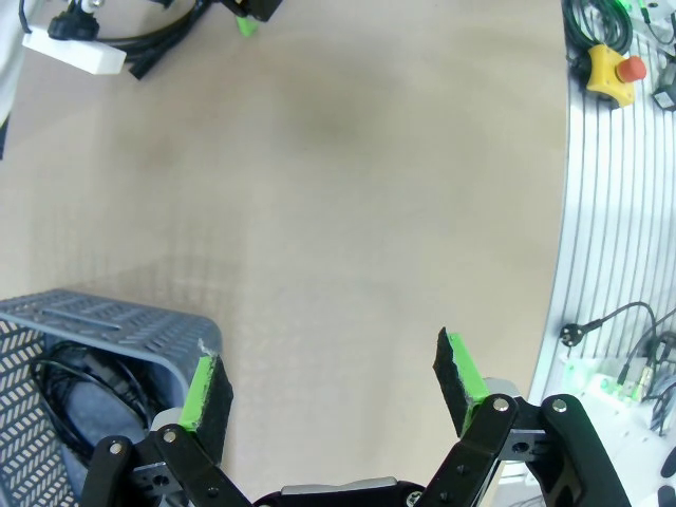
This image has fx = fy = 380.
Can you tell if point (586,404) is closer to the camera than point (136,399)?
No
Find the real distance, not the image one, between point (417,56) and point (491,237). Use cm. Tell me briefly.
approx 18.0 centimetres
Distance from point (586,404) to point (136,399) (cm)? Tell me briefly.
Close to 59.6 centimetres.
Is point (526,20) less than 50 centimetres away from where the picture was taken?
Yes
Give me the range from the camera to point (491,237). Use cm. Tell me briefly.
The camera is 33.5 centimetres from point (491,237).
